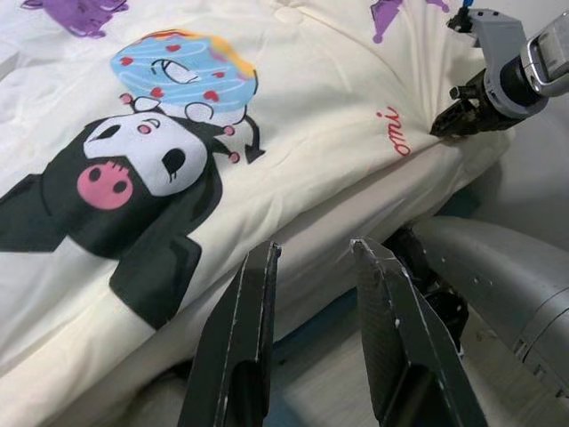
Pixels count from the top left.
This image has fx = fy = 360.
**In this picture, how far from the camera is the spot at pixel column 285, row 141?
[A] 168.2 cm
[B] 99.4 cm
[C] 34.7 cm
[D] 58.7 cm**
C

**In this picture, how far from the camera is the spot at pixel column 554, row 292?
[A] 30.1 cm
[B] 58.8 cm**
A

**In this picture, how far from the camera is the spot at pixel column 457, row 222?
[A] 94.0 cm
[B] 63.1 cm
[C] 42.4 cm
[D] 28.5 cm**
C

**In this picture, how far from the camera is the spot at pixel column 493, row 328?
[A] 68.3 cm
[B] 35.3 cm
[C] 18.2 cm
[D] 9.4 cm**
B

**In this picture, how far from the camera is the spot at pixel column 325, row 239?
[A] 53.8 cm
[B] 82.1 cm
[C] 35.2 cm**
C

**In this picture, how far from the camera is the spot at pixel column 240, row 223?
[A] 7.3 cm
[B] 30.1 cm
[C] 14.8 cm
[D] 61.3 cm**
B

